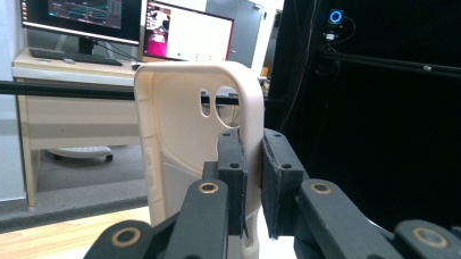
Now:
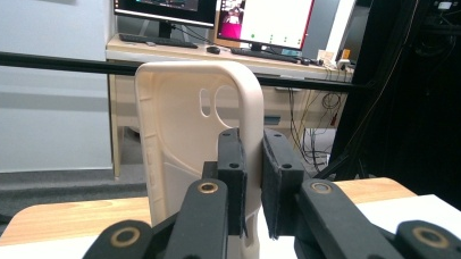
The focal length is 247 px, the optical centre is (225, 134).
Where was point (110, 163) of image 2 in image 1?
[23, 191]
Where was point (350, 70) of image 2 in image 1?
[267, 86]
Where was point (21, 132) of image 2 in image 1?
out of view
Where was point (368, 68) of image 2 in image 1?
[280, 85]
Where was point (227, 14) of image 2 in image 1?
[152, 32]
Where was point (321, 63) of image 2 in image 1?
hidden
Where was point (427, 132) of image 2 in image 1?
[328, 137]
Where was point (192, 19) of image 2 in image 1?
[115, 36]
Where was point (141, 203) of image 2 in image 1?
[57, 229]
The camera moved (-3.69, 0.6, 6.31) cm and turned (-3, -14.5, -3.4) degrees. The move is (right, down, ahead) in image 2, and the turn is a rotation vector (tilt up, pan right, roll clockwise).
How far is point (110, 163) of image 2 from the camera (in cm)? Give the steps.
Match in image 1: (23, 191)
Lens distortion: small
With the camera's turn undone = (23, 191) rotated by (3, 14.5, 3.4) degrees = (110, 162)
Disparity in y = 162 - 163 = -1 px, too small to triangulate
Estimated depth ≈ 139.7 cm
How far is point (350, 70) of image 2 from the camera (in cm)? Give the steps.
Match in image 1: (267, 86)
Lens distortion: small
With the camera's turn undone = (267, 86) rotated by (3, 14.5, 3.4) degrees = (340, 73)
Disparity in x = 340 - 350 = -10 px
Pixels from centre = 340 - 225 = 115 px
Depth = (focal length * move right - pixels from centre * move ahead) / disparity = (247 * (-3.69) - 115 * 6.31) / (-10) = (-911.43 - 725.65) / (-10) = -1637.08 / (-10) = 163.7 cm
